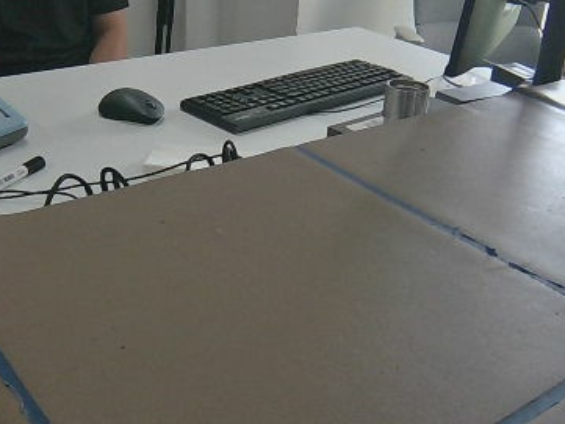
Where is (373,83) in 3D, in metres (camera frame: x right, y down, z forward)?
(0.155, -0.221, 1.278)

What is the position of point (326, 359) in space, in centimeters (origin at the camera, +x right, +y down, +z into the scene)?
(2.9, 9.8, 48.4)

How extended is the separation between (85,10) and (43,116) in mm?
601

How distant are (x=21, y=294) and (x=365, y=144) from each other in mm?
444

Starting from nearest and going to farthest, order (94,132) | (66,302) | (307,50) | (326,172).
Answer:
(66,302) → (326,172) → (94,132) → (307,50)

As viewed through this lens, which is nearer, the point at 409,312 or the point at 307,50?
the point at 409,312

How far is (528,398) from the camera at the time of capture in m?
0.469

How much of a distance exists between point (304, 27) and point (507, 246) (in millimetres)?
1738

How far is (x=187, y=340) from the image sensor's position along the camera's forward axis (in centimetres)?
49.0

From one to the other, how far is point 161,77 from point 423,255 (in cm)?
80.4

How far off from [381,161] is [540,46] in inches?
18.64

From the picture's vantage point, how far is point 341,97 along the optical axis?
121.1cm

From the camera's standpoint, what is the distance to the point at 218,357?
0.476 meters

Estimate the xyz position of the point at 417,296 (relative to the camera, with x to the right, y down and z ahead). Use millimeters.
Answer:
(102, 64, 561)

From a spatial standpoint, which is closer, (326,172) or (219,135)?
(326,172)

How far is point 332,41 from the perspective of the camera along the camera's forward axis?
160.0 centimetres

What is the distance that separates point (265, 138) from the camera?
1.069 metres

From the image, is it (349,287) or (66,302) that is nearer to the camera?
(66,302)

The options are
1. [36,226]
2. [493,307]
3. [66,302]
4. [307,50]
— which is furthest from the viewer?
[307,50]

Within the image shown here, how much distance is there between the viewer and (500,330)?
0.530 metres

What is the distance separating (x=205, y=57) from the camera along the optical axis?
143.9cm

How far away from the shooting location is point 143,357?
46.9 centimetres

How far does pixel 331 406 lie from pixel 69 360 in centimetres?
16.9
